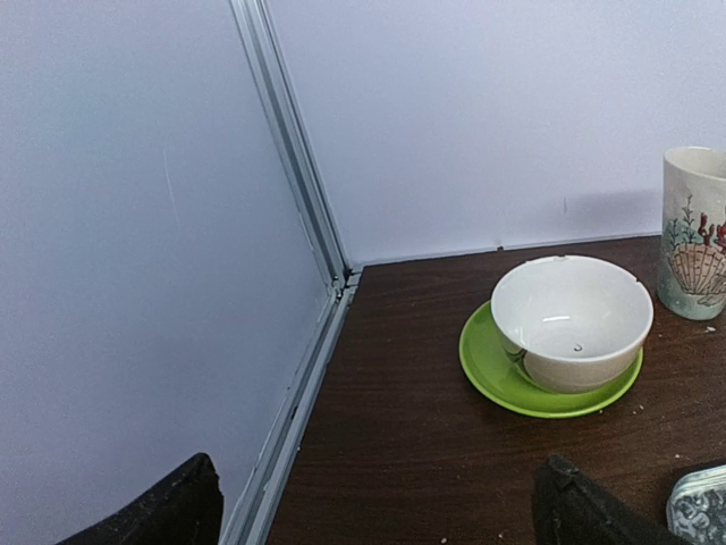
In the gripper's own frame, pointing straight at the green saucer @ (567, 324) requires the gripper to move down.
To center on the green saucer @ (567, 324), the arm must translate right.
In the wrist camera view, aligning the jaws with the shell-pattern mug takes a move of 25.3cm to the right and 3.0cm up.
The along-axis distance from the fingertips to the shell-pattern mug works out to 16.2cm.
